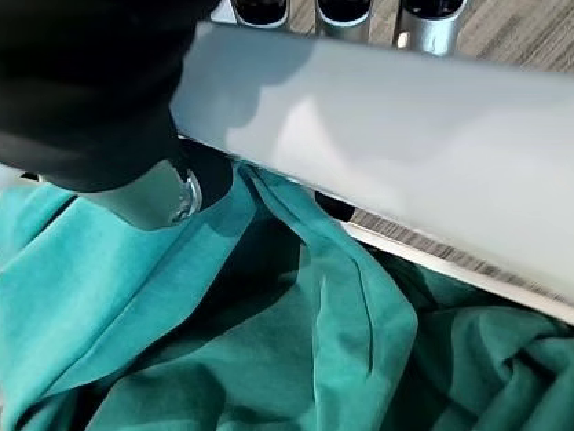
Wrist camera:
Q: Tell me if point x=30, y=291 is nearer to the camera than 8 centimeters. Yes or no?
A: No.
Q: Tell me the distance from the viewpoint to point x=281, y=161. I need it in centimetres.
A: 9.0 centimeters.
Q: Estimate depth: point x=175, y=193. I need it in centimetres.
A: 9.2 centimeters.
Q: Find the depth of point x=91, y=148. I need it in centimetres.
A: 6.8 centimeters.
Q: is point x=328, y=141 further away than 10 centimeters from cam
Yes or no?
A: No.
